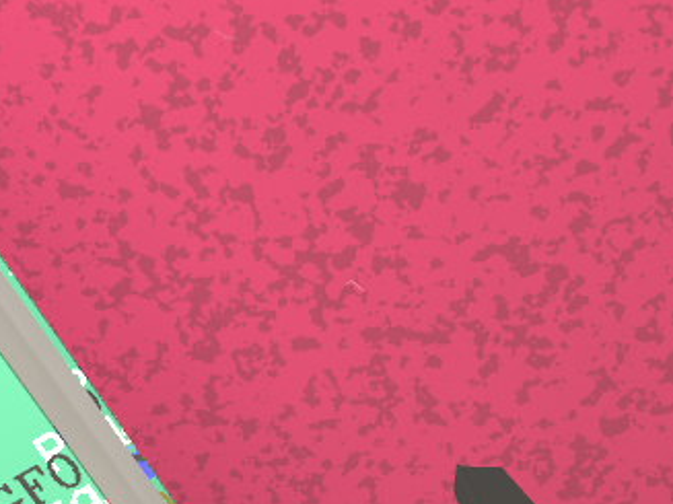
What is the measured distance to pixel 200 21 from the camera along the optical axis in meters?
0.194

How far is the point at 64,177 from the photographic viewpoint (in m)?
0.200

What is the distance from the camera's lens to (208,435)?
0.218 meters

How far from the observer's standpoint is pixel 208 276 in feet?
0.684

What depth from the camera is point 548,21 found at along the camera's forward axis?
19.9 cm

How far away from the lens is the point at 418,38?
0.198 meters

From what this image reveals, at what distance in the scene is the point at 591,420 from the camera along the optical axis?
224 millimetres

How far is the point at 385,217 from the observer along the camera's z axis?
20.8 cm
